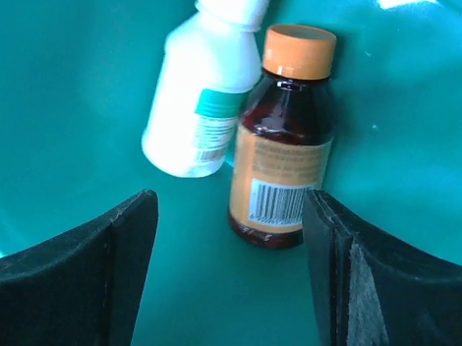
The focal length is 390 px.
Operator: Taking error as where the robot ended minus where it should be, in image x increasing rightward: if it should be at the brown bottle at 281,148 but ended at the white bottle at 205,91, is the error negative or positive?
a) positive b) negative
Robot: b) negative
Operator: Imagine looking back at the camera from the far side of the scene. Would the brown bottle at 281,148 be on your right or left compared to the white bottle at 205,91?
a) right b) left
Robot: b) left
Operator: Picture a shutter sliding down over the image from the top. Which gets covered first: the brown bottle at 281,148 or the white bottle at 205,91?
a) the white bottle b) the brown bottle
Robot: a) the white bottle
Operator: A caption banner slides in from one edge of the photo. From which edge, bottom or top, must it come to cover the brown bottle at 281,148 before the white bottle at 205,91?
a) bottom b) top
Robot: a) bottom
